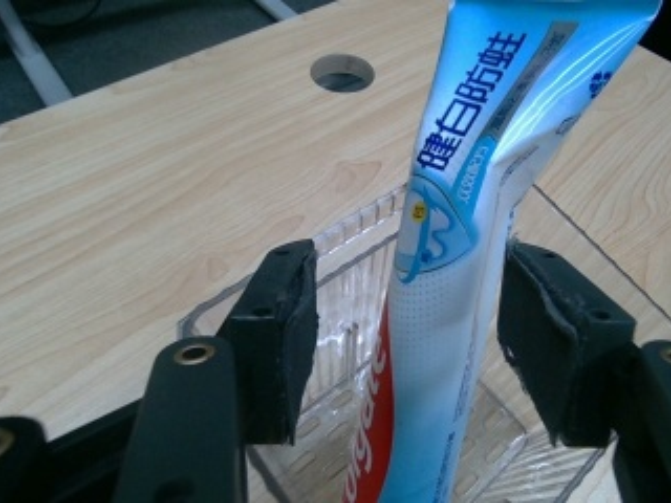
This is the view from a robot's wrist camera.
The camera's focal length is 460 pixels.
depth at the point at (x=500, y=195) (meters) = 0.112
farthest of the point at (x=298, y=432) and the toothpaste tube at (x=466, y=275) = point at (x=298, y=432)
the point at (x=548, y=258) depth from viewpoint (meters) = 0.091
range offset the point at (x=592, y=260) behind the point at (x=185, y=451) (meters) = 0.079
